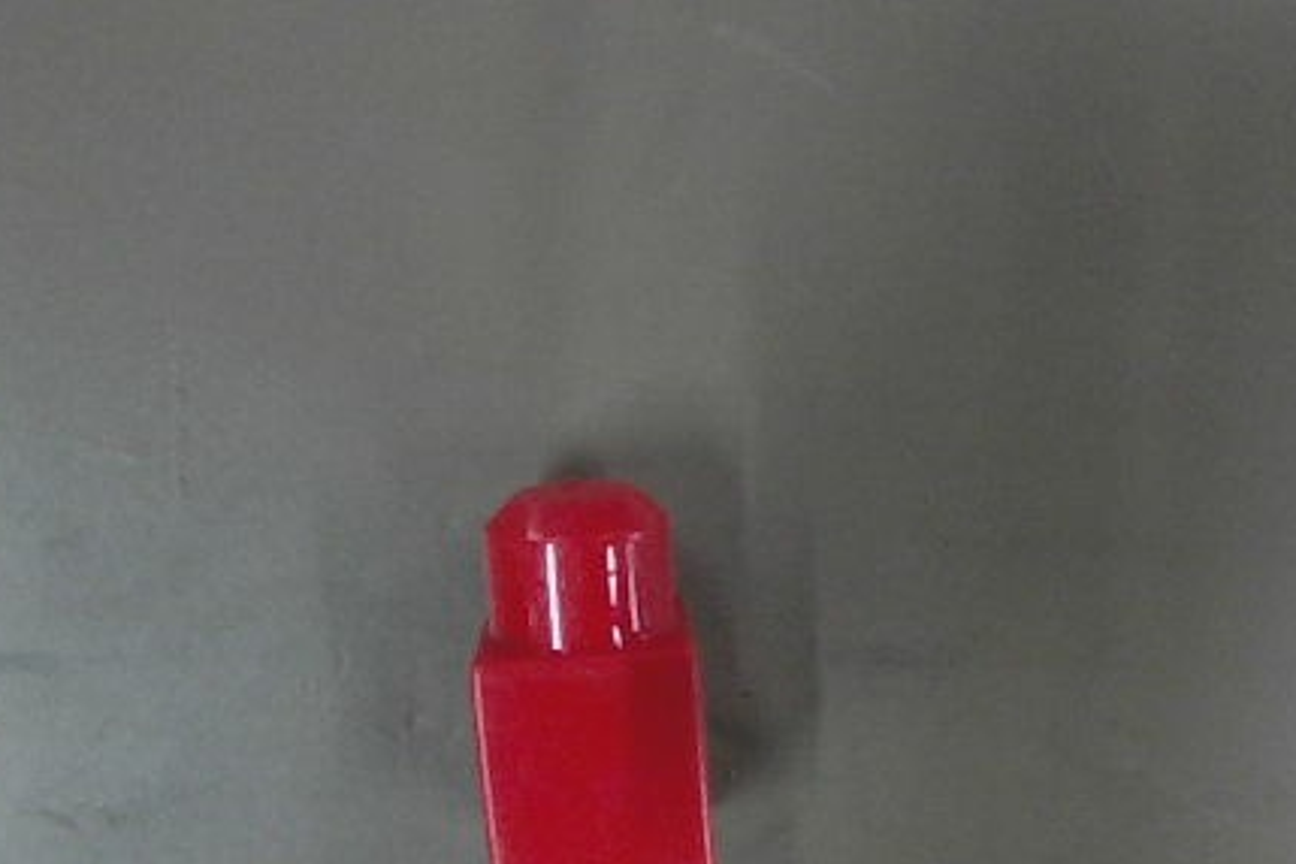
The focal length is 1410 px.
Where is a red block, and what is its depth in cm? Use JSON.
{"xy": [584, 666], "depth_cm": 18.9}
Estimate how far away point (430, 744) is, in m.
0.221
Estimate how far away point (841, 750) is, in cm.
22.5
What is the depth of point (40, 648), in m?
0.215
